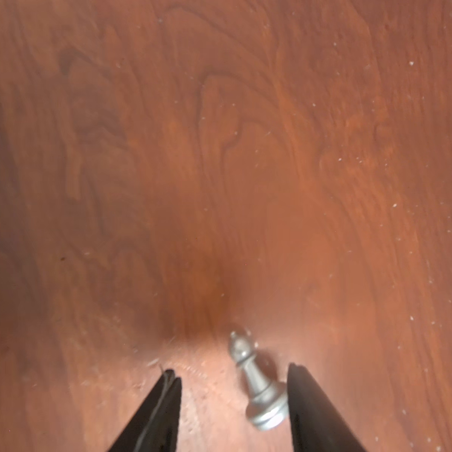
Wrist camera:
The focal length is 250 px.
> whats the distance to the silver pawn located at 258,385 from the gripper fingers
5 centimeters.
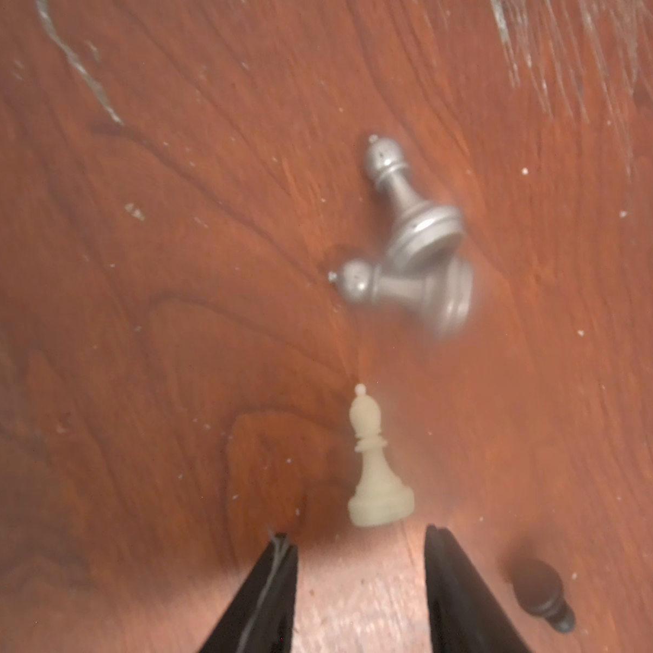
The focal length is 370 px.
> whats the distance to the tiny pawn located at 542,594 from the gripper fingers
8 centimeters.
